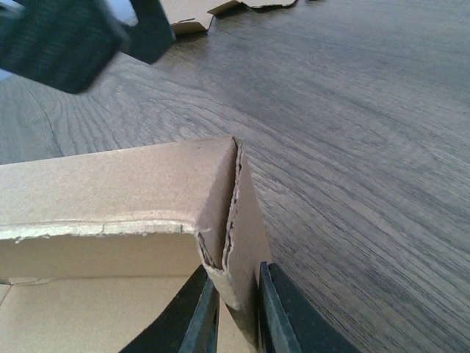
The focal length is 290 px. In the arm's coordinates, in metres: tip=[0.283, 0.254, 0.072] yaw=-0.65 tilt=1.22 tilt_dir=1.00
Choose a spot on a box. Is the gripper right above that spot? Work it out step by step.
Box: pixel (106, 232)
Spot straight below the gripper: (238, 280)
Error right in the image ≈ -0.021 m
Error up in the image ≈ -0.005 m (measured parallel to the ground, though from here the point appears above the landing spot)
Image right, in the arm's axes = (cos(yaw), sin(yaw)) = (cos(-0.65), sin(-0.65)) = (0.796, -0.605)
Image up, in the arm's axes = (-sin(yaw), cos(yaw)) = (0.605, 0.796)
Move = error right × image right + error up × image up = -0.021 × (0.796, -0.605) + (-0.005) × (0.605, 0.796) = (-0.020, 0.009) m
Goal = tip + move = (0.283, 0.254) + (-0.020, 0.009) = (0.263, 0.263) m
Distance to move = √((-0.020)² + 0.009²) = 0.022 m
Lined up (within 0.02 m)? 0.022 ≥ 0.02, so no
